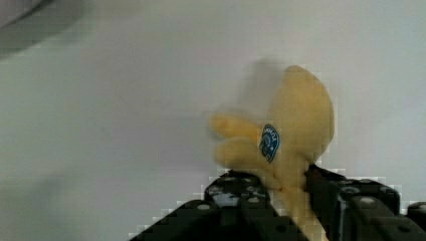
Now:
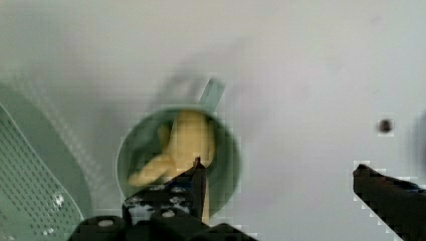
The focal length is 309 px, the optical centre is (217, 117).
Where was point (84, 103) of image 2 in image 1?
out of view
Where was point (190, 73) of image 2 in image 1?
out of view
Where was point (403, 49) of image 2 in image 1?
out of view
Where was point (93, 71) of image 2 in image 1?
out of view
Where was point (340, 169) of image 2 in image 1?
out of view
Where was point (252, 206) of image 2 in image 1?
out of view
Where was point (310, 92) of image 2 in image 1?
out of view
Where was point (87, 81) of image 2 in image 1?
out of view
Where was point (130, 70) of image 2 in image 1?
out of view
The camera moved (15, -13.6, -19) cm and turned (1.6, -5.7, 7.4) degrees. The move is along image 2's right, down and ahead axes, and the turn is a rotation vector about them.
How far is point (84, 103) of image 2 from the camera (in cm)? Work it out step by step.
Match in image 1: out of view, so can't triangulate
Depth by eye ≈ 36.3 cm
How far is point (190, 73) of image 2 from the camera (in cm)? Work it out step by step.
Match in image 1: out of view, so can't triangulate
Depth by eye ≈ 36.2 cm
